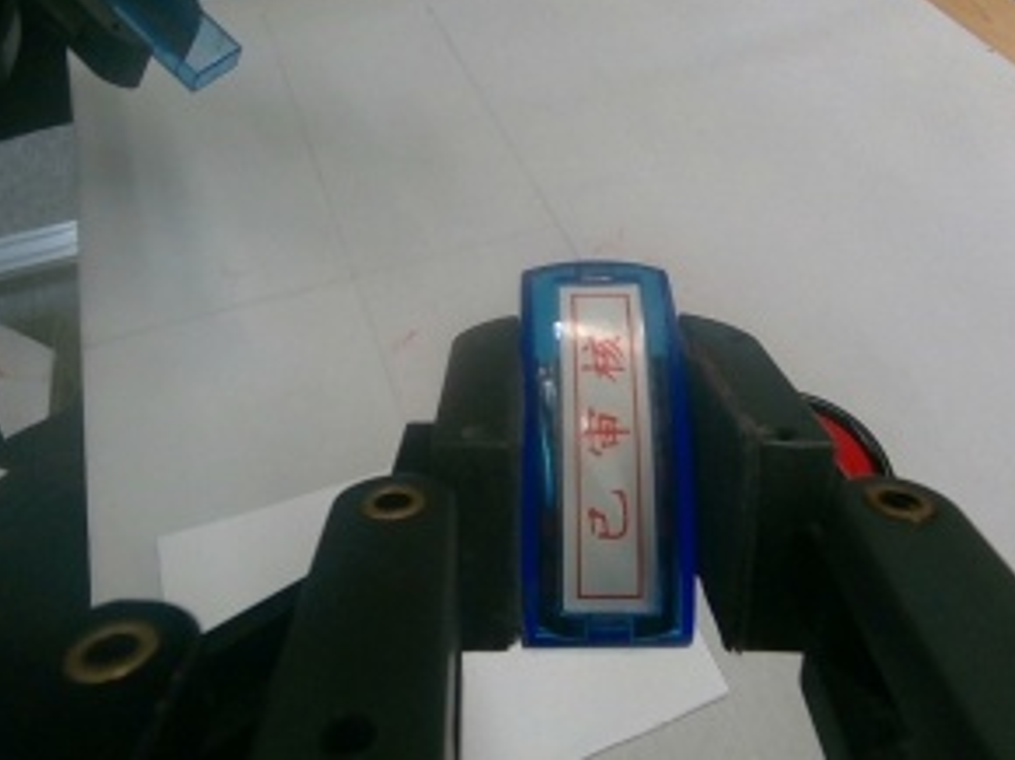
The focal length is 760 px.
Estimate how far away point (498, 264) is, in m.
0.324
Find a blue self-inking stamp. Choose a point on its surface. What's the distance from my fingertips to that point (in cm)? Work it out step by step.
Where the fingertips would meet: pixel (591, 382), depth ≈ 11.2 cm
Blue self-inking stamp: pixel (607, 453), depth ≈ 8.5 cm
Forward = object depth - fingertip depth = 8.5 - 11.2 = -2.7 cm
Right of the fingertips ≈ 0.0 cm
Down from the fingertips ≈ 0.6 cm
Total distance = √(forward² + right² + down²) = √((-2.7)² + 0.0² + 0.6²) = 2.8 cm
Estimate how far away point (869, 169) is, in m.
0.370
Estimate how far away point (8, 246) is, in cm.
122.4
